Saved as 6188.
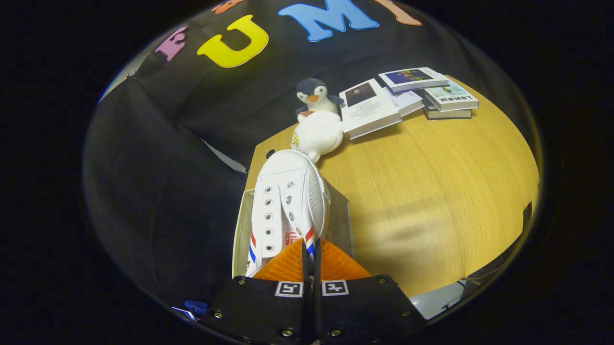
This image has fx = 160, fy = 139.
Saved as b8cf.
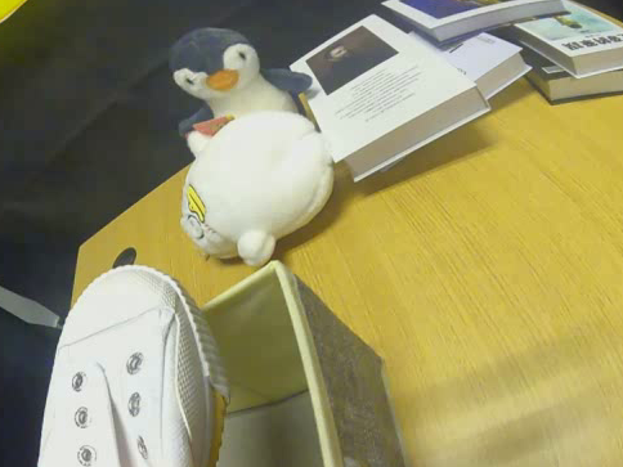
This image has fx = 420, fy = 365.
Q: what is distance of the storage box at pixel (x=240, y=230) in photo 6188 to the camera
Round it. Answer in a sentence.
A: In camera coordinates, the storage box at pixel (x=240, y=230) in photo 6188 has a depth of 29cm.
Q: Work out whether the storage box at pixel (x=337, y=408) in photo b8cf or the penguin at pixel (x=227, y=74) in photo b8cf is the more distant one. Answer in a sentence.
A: Of the pair the storage box at pixel (x=337, y=408) in photo b8cf and the penguin at pixel (x=227, y=74) in photo b8cf, the one farther out is the penguin.
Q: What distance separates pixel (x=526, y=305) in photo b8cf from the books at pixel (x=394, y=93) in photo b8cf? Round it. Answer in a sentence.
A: The Euclidean distance from pixel (x=526, y=305) in photo b8cf to the books at pixel (x=394, y=93) in photo b8cf measures 26cm.
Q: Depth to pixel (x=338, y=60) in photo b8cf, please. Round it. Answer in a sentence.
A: The depth of pixel (x=338, y=60) in photo b8cf is 53cm.
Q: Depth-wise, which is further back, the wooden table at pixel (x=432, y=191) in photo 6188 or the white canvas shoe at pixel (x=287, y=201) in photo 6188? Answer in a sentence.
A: As for the wooden table at pixel (x=432, y=191) in photo 6188 and the white canvas shoe at pixel (x=287, y=201) in photo 6188, the farther away is the wooden table.
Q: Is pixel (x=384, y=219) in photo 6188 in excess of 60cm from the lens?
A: no
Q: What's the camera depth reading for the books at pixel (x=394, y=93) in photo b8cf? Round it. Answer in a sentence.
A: Relative to the camera, the books at pixel (x=394, y=93) in photo b8cf sits at a depth of 41cm.
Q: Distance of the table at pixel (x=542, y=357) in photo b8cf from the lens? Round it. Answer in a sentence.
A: Seen from the camera, the table at pixel (x=542, y=357) in photo b8cf lies at a depth of 27cm.
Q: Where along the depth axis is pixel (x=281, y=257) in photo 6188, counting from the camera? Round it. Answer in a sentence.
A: Pixel (x=281, y=257) in photo 6188 sits 11cm from the camera.
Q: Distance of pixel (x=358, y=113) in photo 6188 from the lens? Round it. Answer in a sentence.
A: The distance from the camera to pixel (x=358, y=113) in photo 6188 comes out to 42cm.
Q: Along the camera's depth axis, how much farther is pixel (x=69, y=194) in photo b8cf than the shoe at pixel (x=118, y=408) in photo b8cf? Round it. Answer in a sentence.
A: Pixel (x=69, y=194) in photo b8cf is more remote from the camera than the shoe at pixel (x=118, y=408) in photo b8cf by 63cm.
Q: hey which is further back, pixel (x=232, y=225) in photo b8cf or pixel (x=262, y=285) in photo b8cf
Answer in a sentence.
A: For pixel (x=232, y=225) in photo b8cf versus pixel (x=262, y=285) in photo b8cf, the deeper object is pixel (x=232, y=225) in photo b8cf.
